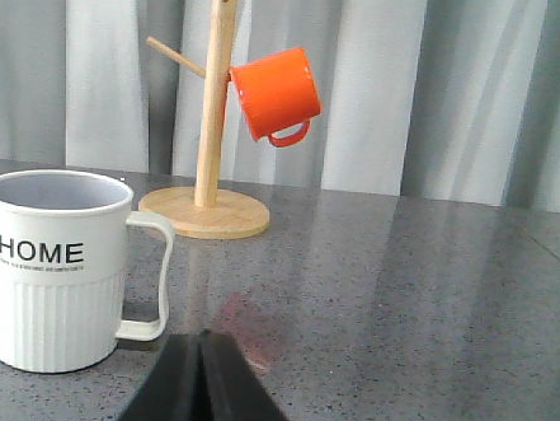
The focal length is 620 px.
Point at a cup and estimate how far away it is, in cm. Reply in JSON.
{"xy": [57, 271], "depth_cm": 32.2}
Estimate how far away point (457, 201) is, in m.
0.762
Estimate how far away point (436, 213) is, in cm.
70.5
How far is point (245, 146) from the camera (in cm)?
75.2
